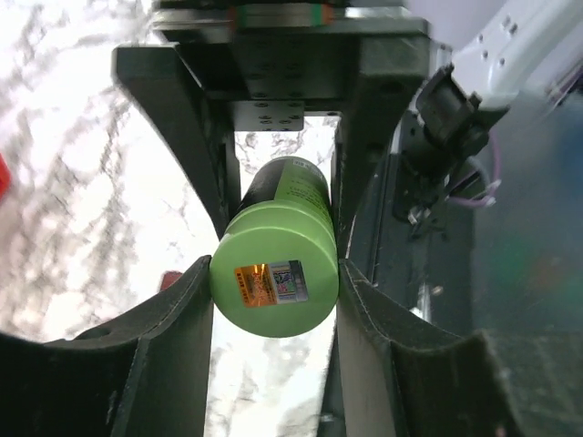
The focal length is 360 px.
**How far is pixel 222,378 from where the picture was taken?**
It's about 33.3 centimetres away.

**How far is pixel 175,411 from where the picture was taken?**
It's about 8.7 centimetres away.

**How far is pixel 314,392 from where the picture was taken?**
It's about 34.4 centimetres away.

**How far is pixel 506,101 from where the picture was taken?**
It's about 36.3 centimetres away.

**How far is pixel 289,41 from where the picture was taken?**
It's about 11.0 centimetres away.

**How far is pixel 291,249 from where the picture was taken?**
It's about 12.6 centimetres away.

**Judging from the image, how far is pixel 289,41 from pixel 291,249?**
It comes to 6.8 centimetres.

